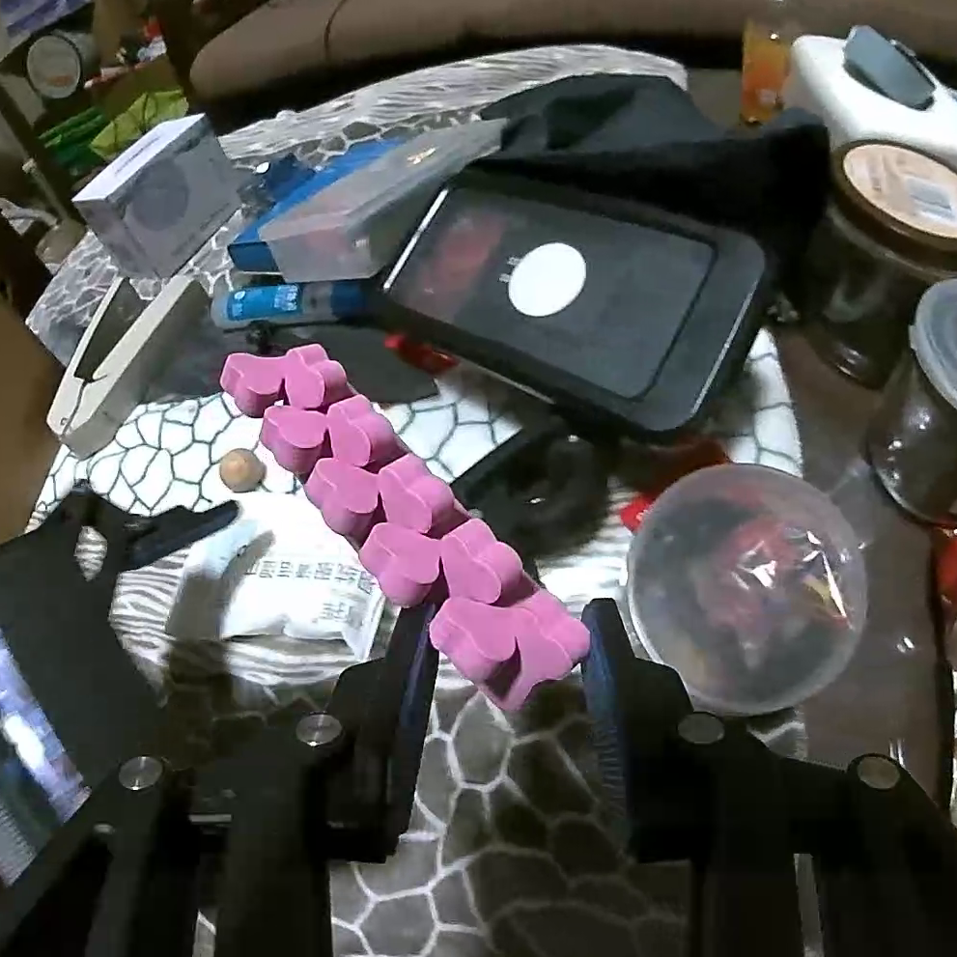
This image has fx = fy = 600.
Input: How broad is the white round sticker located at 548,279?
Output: 38 millimetres
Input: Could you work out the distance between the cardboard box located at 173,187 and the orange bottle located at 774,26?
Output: 514 millimetres
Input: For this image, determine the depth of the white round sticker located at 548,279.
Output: 258 millimetres
